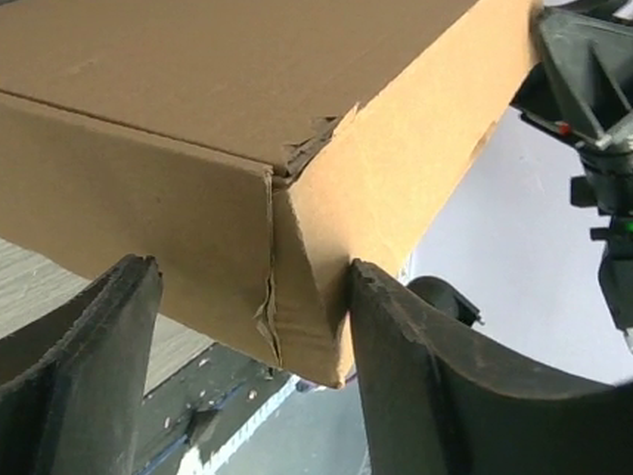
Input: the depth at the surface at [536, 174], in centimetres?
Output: Depth: 76.6 centimetres.
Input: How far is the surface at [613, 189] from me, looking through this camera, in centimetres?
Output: Roughly 41.2 centimetres.
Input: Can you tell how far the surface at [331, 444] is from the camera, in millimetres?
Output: Close to 771 millimetres.
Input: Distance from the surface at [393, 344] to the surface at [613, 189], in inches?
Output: Around 14.4 inches, point to point.
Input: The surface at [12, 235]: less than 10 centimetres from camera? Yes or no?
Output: no
